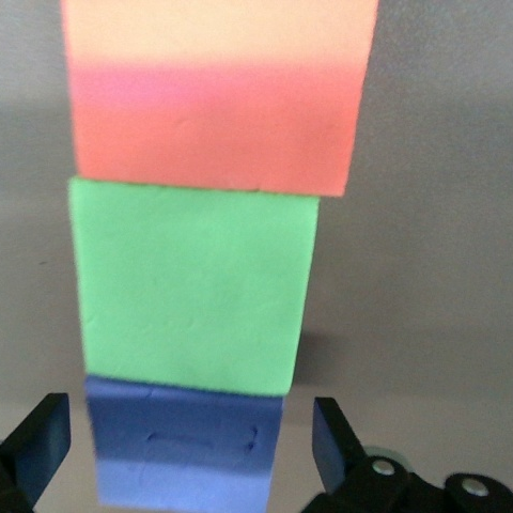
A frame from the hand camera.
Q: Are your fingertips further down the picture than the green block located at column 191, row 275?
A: Yes.
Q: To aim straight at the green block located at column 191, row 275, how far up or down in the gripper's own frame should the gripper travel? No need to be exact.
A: 6cm up.
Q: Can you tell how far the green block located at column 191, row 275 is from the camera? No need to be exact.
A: 10cm or so.
